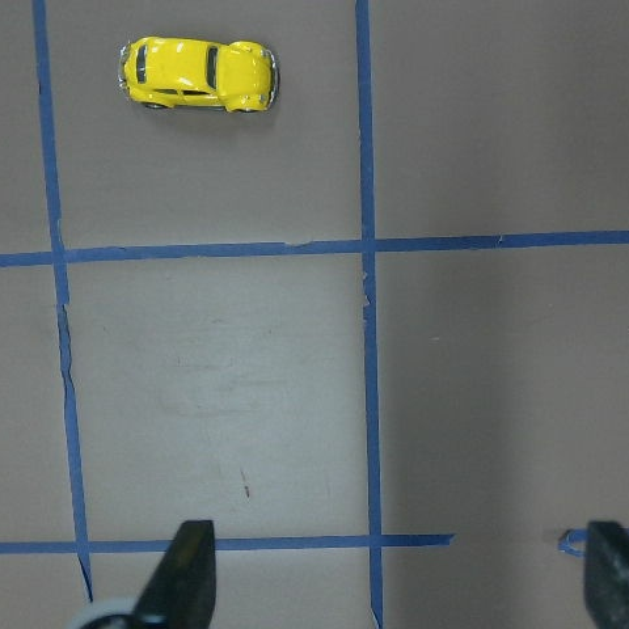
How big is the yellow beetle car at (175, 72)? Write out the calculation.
Physical span ~ 11.7 cm
Edges: (118, 71), (278, 76)
Apparent span = sqrt((278 - 118)**2 + (76 - 71)**2) = 160 px
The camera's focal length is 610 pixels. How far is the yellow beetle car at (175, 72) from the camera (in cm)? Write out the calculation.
Depth = focal length * physical span / apparent span = 610 * 11.7 / 160 = 44.6 cm
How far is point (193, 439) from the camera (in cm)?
49.0
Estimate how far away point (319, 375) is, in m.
0.48
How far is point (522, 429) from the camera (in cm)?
48.5
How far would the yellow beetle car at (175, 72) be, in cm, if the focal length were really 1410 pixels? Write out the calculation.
Depth = focal length * physical span / apparent span = 1410 * 11.7 / 160 = 103.1 cm
